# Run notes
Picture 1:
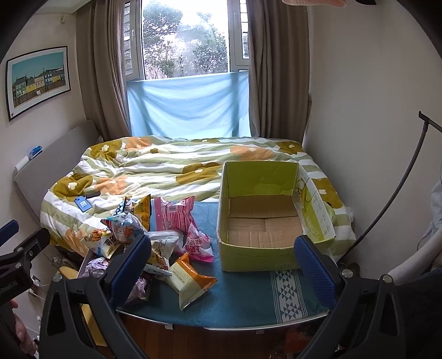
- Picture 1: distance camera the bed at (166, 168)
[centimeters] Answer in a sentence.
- I'd say 99.9 centimeters.
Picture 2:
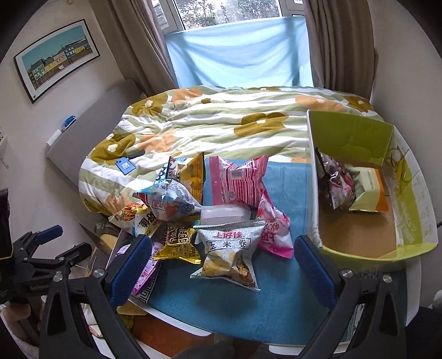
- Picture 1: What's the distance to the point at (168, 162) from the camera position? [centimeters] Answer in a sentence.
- The point at (168, 162) sits about 104.0 centimeters away.
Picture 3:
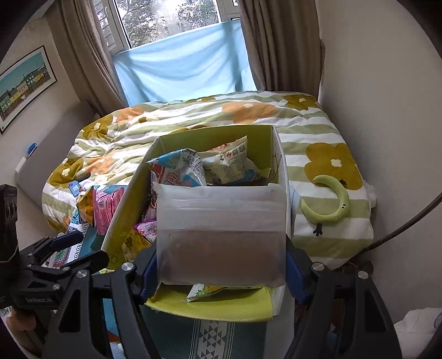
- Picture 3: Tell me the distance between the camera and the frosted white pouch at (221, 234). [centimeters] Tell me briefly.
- Approximately 8.7 centimeters.
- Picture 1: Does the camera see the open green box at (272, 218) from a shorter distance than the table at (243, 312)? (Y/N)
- N
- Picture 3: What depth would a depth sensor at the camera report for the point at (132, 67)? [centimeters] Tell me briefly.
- Roughly 102.7 centimeters.
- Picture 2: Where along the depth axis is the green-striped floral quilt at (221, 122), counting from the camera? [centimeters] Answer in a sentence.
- Its depth is about 84.4 centimeters.
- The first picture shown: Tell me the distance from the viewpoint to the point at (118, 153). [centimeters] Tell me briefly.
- About 109.6 centimeters.
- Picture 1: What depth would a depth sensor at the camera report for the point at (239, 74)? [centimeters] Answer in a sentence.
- That's 121.5 centimeters.
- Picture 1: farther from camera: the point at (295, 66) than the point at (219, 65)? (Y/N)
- N
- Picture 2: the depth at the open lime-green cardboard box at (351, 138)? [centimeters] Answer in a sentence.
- It's roughly 28.7 centimeters from the lens.
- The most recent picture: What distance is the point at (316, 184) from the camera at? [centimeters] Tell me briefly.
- About 50.1 centimeters from the camera.
